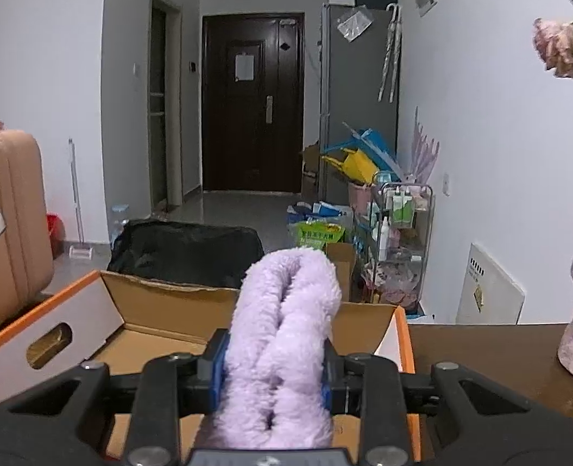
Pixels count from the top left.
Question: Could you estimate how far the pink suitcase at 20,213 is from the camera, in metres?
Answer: approximately 0.410 m

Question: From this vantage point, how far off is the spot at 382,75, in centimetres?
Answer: approximately 268.1 cm

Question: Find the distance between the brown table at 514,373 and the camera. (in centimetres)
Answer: approximately 36.4 cm

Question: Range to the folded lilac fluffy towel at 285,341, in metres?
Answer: approximately 0.111 m

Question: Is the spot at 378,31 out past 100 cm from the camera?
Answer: yes

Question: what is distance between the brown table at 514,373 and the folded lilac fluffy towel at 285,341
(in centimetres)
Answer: approximately 37.1 cm

